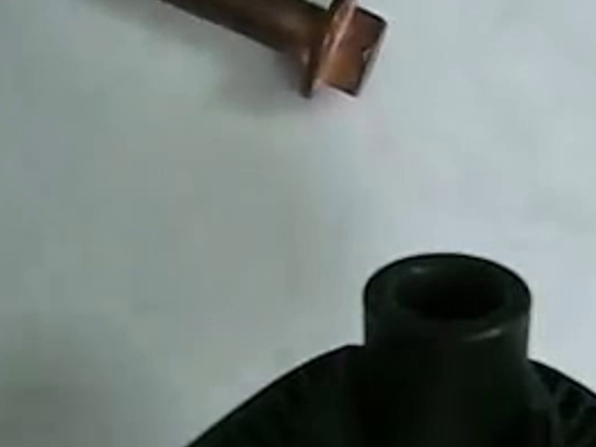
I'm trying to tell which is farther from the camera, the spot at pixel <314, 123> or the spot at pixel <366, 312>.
The spot at pixel <314, 123>
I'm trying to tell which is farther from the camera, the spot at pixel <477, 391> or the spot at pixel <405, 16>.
The spot at pixel <405, 16>
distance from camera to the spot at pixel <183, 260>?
173 mm
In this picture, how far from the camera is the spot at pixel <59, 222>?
172 mm
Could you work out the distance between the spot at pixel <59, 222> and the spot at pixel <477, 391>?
83 mm
